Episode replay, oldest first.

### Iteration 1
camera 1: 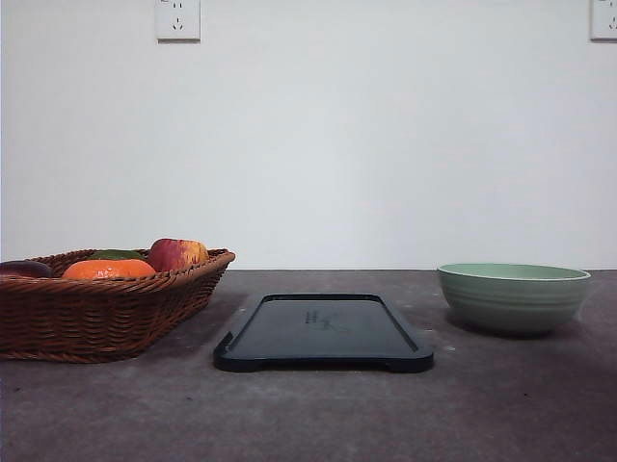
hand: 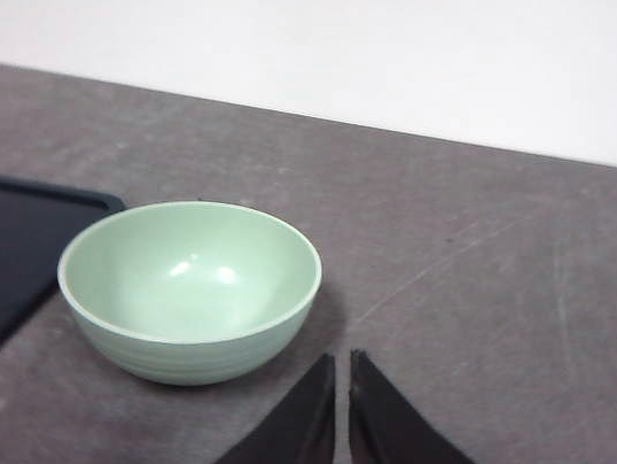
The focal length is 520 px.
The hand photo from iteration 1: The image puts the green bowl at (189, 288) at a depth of 13.9 in.

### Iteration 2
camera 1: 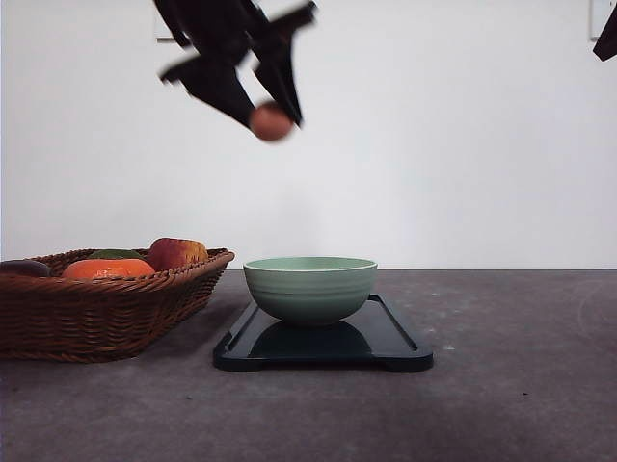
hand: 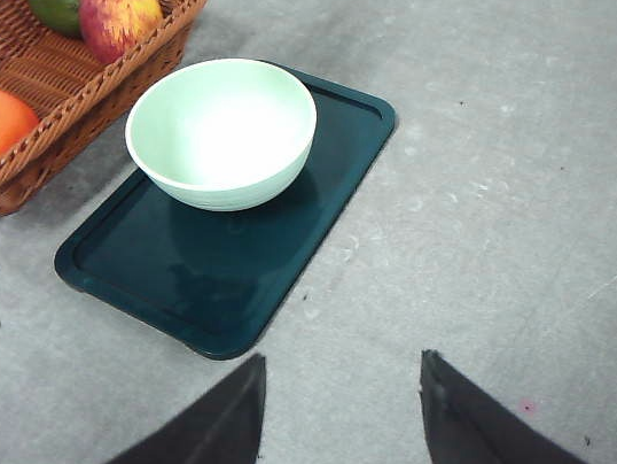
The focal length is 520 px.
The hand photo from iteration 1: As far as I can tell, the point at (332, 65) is 27.1 in from the camera.
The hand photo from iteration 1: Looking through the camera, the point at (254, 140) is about 24.4 in away.
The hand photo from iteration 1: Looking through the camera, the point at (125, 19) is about 27.8 in away.
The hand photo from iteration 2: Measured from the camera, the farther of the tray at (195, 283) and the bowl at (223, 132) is the bowl.
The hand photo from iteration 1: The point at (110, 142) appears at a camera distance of 22.1 in.
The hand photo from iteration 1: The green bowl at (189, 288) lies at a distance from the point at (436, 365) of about 6.7 in.
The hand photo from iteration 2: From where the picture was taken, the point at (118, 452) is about 12.2 in away.
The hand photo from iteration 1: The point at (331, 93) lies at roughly 27.8 in from the camera.
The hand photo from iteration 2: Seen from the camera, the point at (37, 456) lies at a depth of 12.2 in.
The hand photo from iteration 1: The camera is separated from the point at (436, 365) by 12.5 in.
